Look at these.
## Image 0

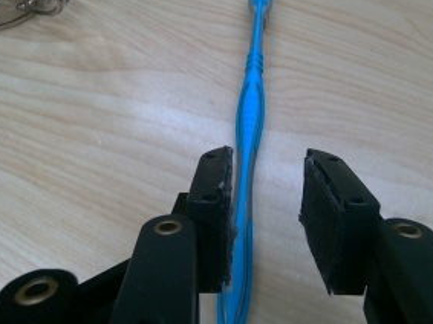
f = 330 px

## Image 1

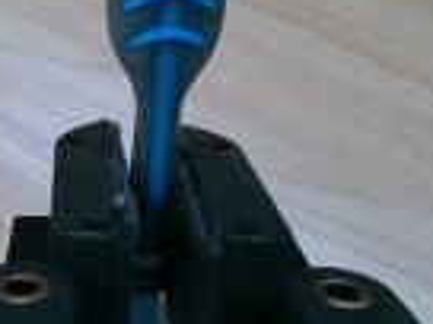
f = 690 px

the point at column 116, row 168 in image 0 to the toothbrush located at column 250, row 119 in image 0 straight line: 0.066 metres
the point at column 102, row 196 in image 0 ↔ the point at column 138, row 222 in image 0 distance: 0.021 metres
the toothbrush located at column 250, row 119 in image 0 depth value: 0.154 metres
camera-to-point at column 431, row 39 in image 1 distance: 0.302 metres
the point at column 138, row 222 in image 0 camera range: 0.149 metres
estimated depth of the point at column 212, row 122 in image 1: 0.275 metres
